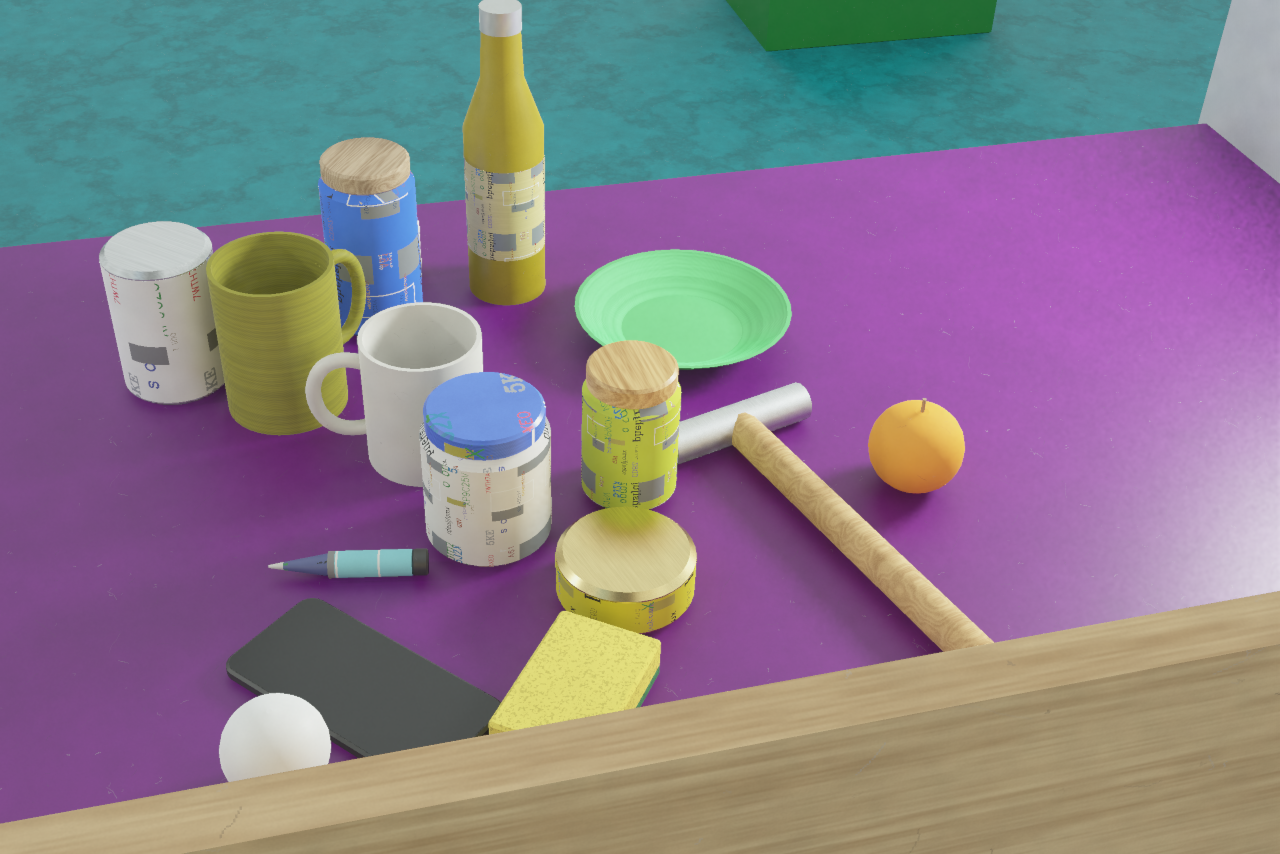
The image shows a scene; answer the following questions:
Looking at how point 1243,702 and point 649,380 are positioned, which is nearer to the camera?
point 1243,702

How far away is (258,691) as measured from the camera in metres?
0.864

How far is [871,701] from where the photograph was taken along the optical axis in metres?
0.427

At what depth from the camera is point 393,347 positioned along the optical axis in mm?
1035

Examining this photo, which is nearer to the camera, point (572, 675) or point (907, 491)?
point (572, 675)

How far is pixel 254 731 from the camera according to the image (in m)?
0.779

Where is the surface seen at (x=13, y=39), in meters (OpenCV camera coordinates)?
(-1.547, -0.957, 3.796)

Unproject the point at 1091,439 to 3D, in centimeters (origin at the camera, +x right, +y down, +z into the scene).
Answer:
(31.8, 0.9, 108.3)

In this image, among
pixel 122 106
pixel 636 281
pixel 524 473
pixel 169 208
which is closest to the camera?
pixel 524 473

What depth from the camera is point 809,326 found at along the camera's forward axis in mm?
1186

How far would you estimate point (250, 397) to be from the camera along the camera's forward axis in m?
1.044

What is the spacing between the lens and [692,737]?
0.415 m

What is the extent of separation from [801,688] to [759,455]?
0.599 meters

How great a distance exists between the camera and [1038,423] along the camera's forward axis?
3.596 feet

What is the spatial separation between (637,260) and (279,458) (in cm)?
33.5

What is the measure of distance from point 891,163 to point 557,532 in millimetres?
590

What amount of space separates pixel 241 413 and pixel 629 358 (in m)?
0.284
